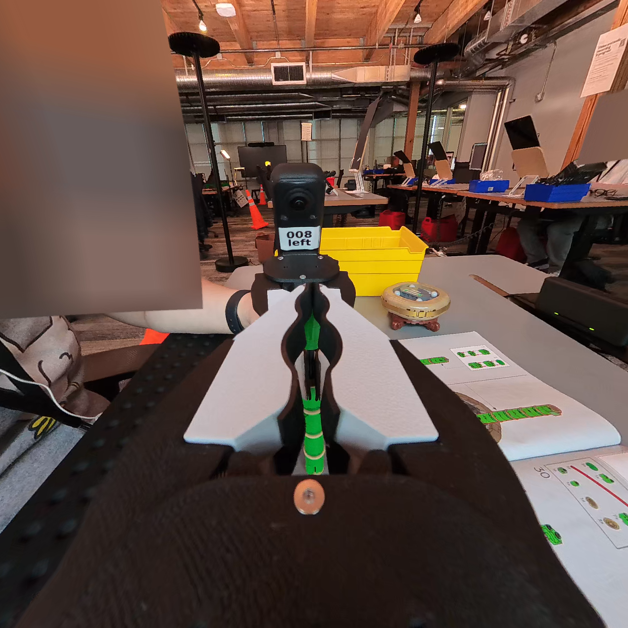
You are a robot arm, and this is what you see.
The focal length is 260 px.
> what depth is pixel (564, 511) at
18.9 centimetres.
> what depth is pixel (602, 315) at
36.9 centimetres.
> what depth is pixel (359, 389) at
7.8 centimetres.
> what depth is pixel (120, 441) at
23.3 centimetres.
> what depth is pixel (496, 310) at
46.6 centimetres.
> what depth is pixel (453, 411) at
7.1 centimetres.
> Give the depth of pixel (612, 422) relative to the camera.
25.6 centimetres.
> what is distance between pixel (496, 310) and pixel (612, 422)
24.0 centimetres.
